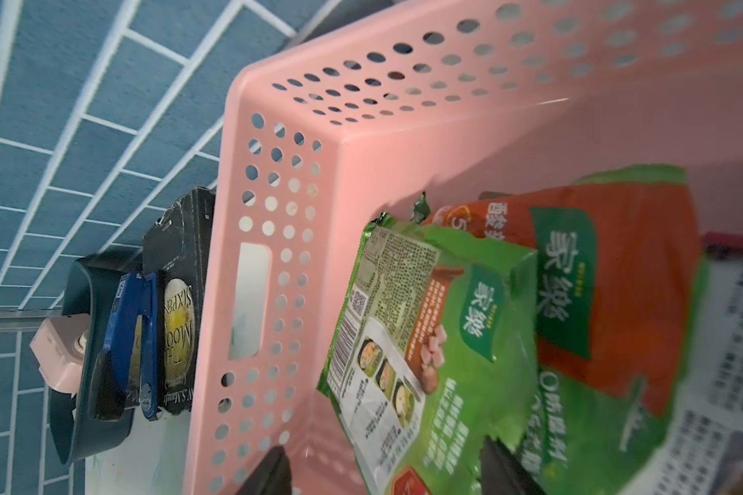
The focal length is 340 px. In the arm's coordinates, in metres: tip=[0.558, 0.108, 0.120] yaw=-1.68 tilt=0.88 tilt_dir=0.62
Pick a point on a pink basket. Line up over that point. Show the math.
Pink basket: pixel (360, 156)
Spot straight below the gripper: (453, 421)
Offset right in the image ~ -0.097 m
Offset up in the image ~ 0.145 m
Image right, in the arm's axes = (cos(yaw), sin(yaw)) = (cos(-1.68), sin(-1.68)) = (-0.109, -0.994)
Image up, in the arm's axes = (-sin(yaw), cos(yaw)) = (0.994, -0.109)
Move = offset right * image right + offset up * image up = -0.097 * (-0.109, -0.994) + 0.145 * (0.994, -0.109) = (0.155, 0.081) m
Goal = tip + move = (0.558, 0.108) + (0.155, 0.081) = (0.713, 0.189) m
Distance to move = sqrt(0.155**2 + 0.081**2) = 0.175 m
Lined up before the move (within 0.02 m)? 0.175 >= 0.02, so no
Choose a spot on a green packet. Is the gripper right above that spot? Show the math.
Green packet: pixel (439, 368)
Spot straight below the gripper: (453, 421)
Offset right in the image ~ -0.009 m
Offset up in the image ~ 0.017 m
Image right, in the arm's axes = (cos(yaw), sin(yaw)) = (cos(-1.68), sin(-1.68)) = (-0.109, -0.994)
Image up, in the arm's axes = (-sin(yaw), cos(yaw)) = (0.994, -0.109)
Move = offset right * image right + offset up * image up = -0.009 * (-0.109, -0.994) + 0.017 * (0.994, -0.109) = (0.018, 0.007) m
Goal = tip + move = (0.558, 0.108) + (0.018, 0.007) = (0.576, 0.115) m
Distance to move = sqrt(0.018**2 + 0.007**2) = 0.019 m
Lined up (within 0.02 m)? 0.019 < 0.02, so yes
